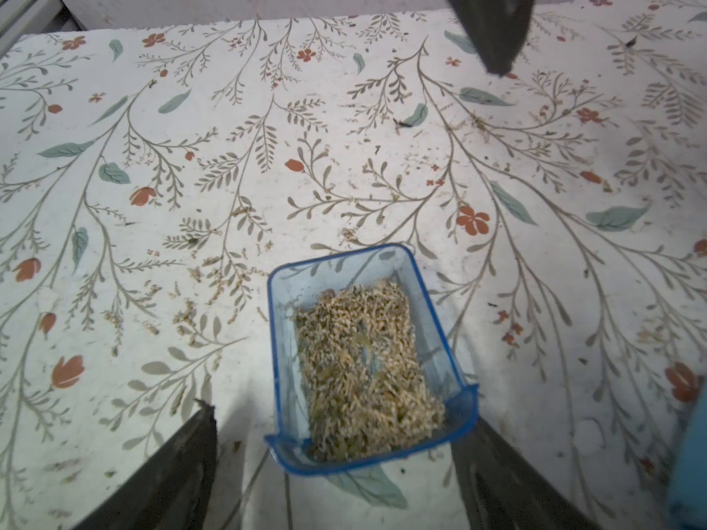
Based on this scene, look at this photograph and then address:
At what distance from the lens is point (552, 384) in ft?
0.363

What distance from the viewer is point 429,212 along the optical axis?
145mm

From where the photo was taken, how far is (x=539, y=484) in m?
0.069

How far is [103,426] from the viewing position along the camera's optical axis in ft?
0.324

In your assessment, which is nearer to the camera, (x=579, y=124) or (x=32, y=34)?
(x=579, y=124)

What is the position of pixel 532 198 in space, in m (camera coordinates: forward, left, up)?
(0.150, -0.086, 0.030)

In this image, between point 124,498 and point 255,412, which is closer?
point 124,498

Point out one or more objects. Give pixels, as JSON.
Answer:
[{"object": "clear blue pencil sharpener tray", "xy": [367, 363]}]

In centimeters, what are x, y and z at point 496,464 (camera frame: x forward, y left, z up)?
(7.9, -3.6, -4.8)

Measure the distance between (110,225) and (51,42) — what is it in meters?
0.202

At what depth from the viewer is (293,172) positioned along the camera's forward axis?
0.155m

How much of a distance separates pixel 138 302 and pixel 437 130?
6.74 inches

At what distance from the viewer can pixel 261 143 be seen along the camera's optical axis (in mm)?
164

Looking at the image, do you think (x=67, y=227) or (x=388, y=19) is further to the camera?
(x=388, y=19)

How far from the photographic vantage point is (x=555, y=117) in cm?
17.8

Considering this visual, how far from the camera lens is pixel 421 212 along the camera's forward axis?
0.145 metres

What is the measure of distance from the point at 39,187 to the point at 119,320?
0.324ft

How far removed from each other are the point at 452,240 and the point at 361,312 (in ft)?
0.174
